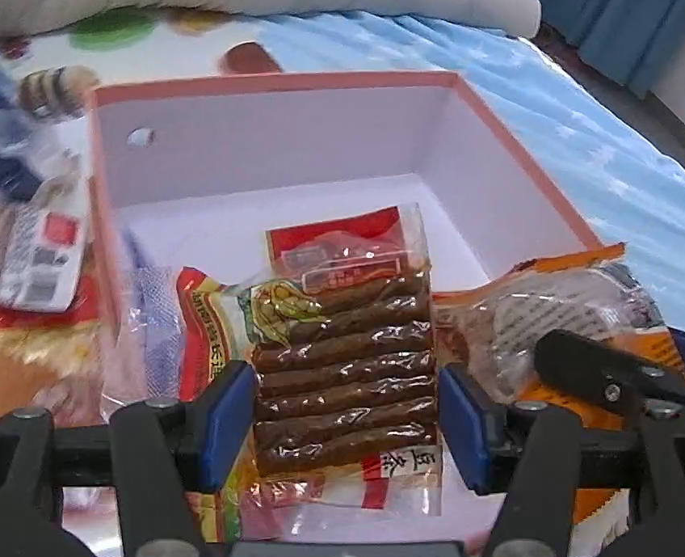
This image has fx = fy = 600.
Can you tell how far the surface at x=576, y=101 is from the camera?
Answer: about 76.8 centimetres
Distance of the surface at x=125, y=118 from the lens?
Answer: about 40.1 centimetres
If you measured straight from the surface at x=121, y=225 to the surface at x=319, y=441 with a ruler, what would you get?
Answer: about 34.7 centimetres
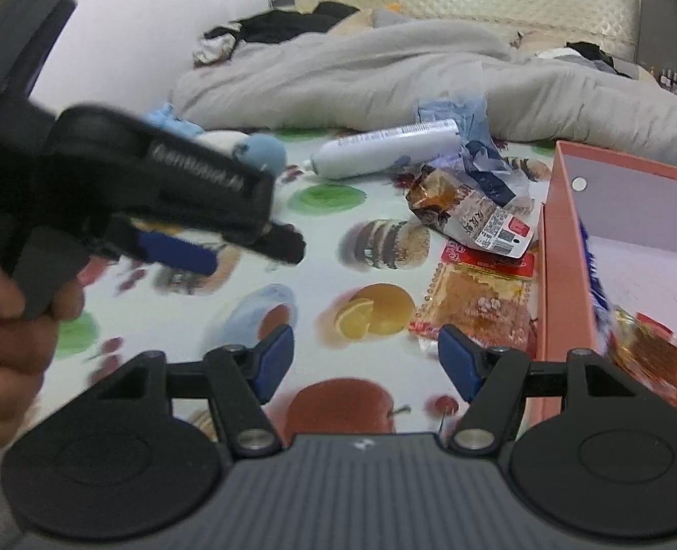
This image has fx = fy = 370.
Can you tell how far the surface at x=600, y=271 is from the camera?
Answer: about 35.1 centimetres
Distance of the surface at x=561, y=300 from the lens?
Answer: about 23.6 centimetres
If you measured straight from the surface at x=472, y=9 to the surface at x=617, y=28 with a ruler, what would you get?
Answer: about 77.1 centimetres
